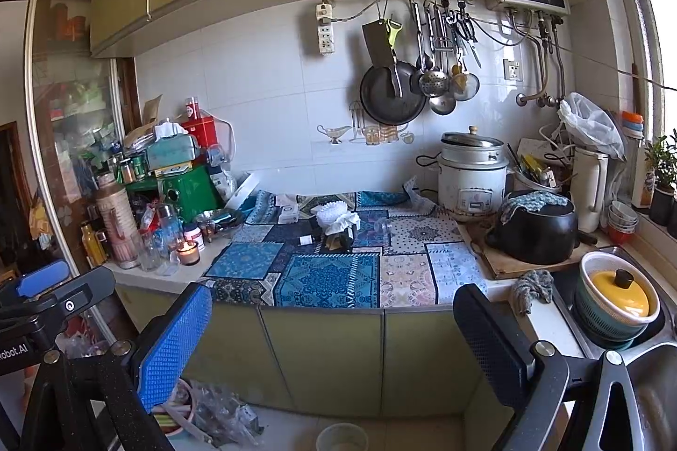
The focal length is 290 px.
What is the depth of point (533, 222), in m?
0.573
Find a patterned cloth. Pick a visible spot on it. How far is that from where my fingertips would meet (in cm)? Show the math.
Where the fingertips would meet: at (333, 285), depth ≈ 12.9 cm
Patterned cloth: at (319, 280), depth ≈ 70.5 cm
Forward = object depth - fingertip depth = 70.5 - 12.9 = 57.6 cm
Right of the fingertips ≈ -3.0 cm
Down from the fingertips ≈ 14.8 cm
Distance = √(forward² + right² + down²) = √(57.6² + (-3.0)² + 14.8²) = 59.5 cm
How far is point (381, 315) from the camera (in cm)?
67.2
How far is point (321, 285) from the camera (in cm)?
68.2
